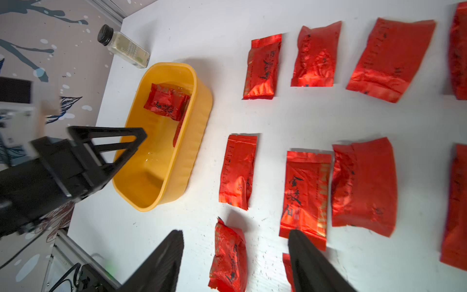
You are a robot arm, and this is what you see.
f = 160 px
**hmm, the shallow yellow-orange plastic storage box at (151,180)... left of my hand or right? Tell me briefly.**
Left, no doubt.

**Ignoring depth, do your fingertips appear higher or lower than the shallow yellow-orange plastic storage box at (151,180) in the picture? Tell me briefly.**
The fingertips are lower in the picture.

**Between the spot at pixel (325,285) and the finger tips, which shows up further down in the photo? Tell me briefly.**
The spot at pixel (325,285) is further down in the photo.

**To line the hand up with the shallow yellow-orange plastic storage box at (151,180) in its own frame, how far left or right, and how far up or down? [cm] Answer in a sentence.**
Go 18.1 cm left and 13.6 cm down.

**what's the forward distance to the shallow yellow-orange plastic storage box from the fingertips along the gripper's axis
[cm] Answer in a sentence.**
It's 22.0 cm.

